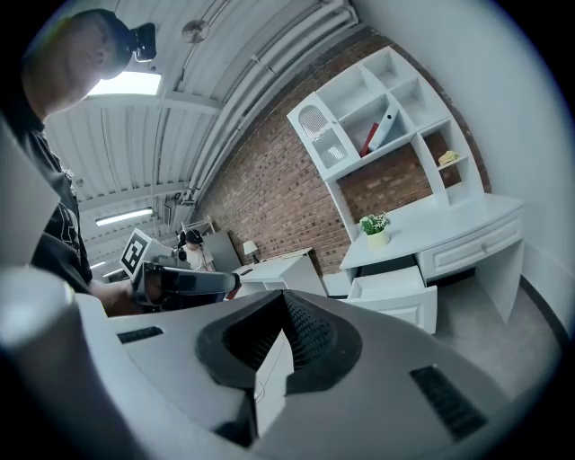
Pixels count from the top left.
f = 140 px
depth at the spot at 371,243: 69 cm.
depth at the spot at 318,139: 89 cm.
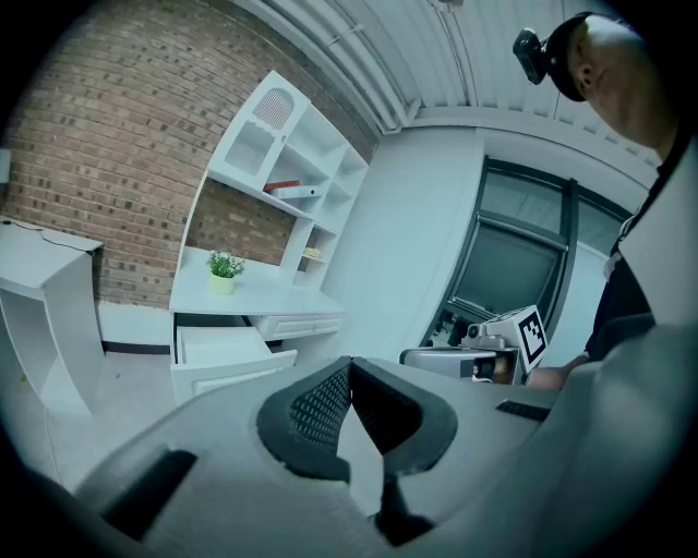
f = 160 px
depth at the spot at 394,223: 138 cm.
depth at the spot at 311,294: 119 cm.
